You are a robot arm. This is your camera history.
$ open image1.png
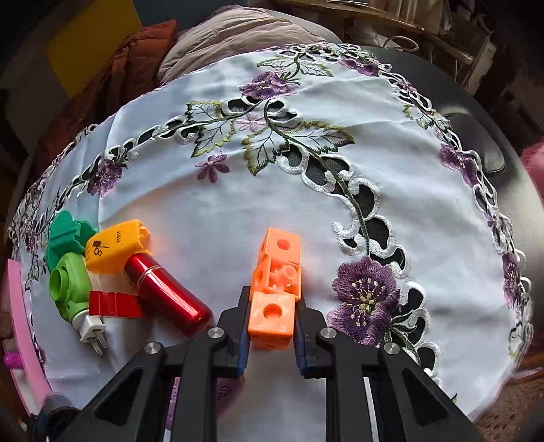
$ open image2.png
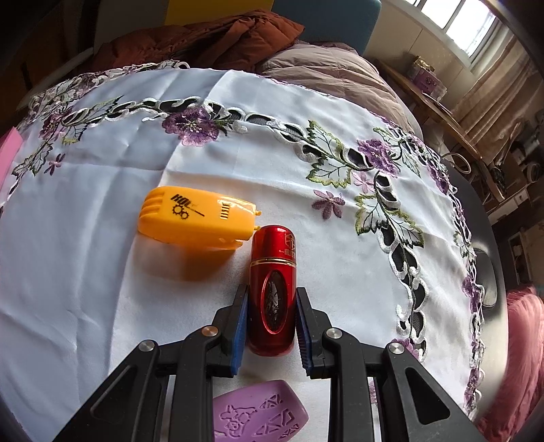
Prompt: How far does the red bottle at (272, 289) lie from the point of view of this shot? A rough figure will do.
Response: 10 cm

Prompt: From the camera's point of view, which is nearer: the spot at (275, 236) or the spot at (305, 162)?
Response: the spot at (275, 236)

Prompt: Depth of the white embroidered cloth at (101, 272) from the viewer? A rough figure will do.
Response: 10 cm

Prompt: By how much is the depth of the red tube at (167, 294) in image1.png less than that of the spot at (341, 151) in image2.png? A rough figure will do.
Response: 9 cm

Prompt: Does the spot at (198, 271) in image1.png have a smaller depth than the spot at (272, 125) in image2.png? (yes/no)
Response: yes

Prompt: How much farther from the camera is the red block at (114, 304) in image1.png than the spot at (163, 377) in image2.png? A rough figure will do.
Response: 3 cm

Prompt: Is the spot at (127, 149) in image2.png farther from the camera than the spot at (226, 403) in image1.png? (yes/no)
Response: yes

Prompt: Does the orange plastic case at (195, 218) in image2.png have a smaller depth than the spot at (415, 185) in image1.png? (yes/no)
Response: yes

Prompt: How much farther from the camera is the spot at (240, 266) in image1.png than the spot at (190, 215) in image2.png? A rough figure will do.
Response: 3 cm

